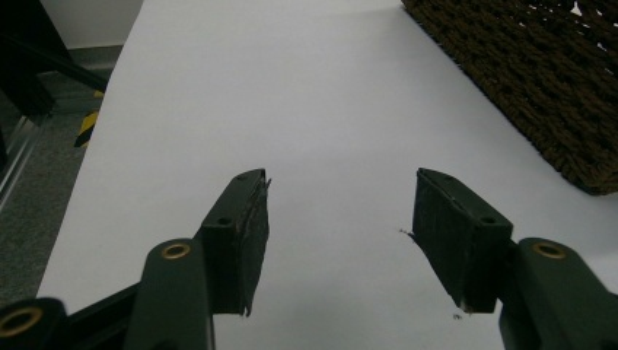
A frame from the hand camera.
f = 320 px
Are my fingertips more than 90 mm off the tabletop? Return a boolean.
false
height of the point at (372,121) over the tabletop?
Its height is 0 mm.
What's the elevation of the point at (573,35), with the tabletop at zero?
It's 61 mm up.
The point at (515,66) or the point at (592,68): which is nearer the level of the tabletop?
It's the point at (515,66).
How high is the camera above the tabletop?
It's 142 mm up.
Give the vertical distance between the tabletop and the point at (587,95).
Its height is 42 mm.
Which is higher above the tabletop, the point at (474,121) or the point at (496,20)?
The point at (496,20) is higher.
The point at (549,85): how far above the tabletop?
Its height is 35 mm.
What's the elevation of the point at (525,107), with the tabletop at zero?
It's 16 mm up.
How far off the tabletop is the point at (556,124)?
It's 21 mm up.
